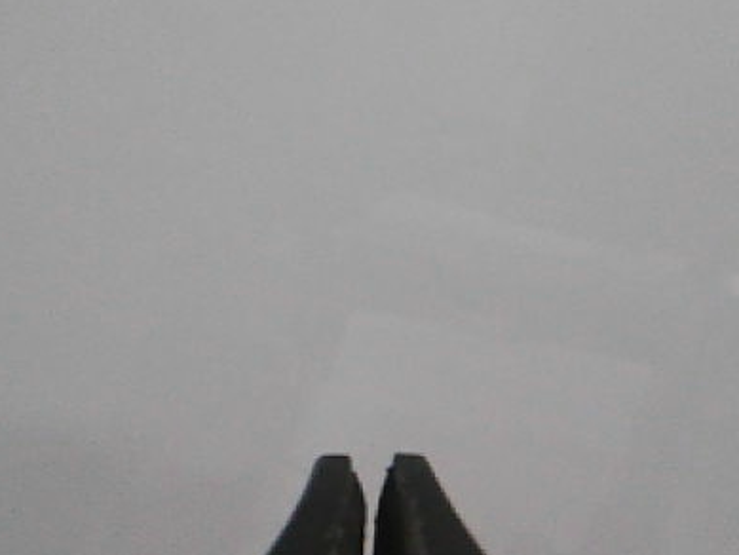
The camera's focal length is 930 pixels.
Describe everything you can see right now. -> Nearly the whole view is a plain, blurry grey surface with a few faint, paler patches that may be reflections. My two dark gripper fingers reach up from the bottom edge with a narrow gap between them. A small bright spot sits at the right edge, and no distinct separate object is clearly visible.
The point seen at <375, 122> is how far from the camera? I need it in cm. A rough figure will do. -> 19cm
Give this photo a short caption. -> Dark gripper tips before a plain grey surface
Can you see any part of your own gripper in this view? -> Yes, the two dark fingers of my gripper are in view.
